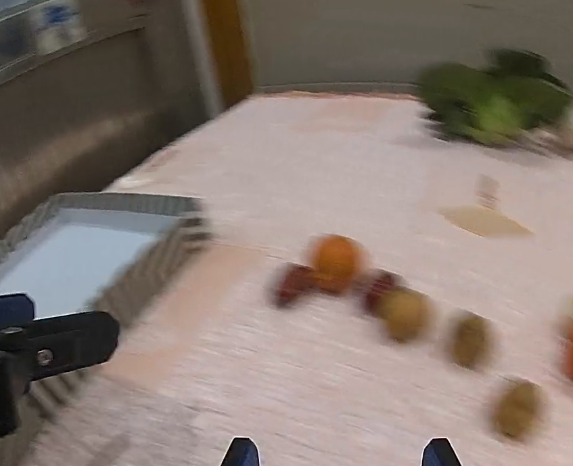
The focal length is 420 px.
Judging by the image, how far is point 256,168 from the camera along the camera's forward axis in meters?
0.438

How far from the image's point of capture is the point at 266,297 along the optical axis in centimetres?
25.7

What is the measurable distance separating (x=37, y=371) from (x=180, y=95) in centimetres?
75.0

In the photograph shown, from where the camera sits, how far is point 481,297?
0.227 m

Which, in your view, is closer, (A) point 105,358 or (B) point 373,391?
(A) point 105,358

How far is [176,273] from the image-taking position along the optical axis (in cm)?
28.9

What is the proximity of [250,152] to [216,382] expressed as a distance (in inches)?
12.95

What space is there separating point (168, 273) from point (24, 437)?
0.472ft

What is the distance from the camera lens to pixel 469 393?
0.173 metres

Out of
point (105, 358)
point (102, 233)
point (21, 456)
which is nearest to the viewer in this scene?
point (105, 358)

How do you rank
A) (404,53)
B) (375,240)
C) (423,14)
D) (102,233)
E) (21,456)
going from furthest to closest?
(404,53)
(423,14)
(102,233)
(375,240)
(21,456)

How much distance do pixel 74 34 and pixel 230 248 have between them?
494 mm

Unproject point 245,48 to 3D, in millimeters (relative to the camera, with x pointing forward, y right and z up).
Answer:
(836, -93, 402)

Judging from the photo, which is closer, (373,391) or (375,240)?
(373,391)

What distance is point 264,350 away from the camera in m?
0.220

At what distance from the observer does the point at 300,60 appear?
0.818 meters

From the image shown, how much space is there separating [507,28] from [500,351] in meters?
0.638

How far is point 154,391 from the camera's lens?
20.9 centimetres

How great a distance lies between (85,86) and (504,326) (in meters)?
0.653

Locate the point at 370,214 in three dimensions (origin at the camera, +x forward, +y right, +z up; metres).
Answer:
(0.322, 0.065, 0.016)

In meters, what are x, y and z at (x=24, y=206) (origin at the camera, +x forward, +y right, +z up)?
(0.524, -0.380, 0.063)

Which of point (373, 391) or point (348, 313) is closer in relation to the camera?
point (373, 391)

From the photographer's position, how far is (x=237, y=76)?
84.4cm
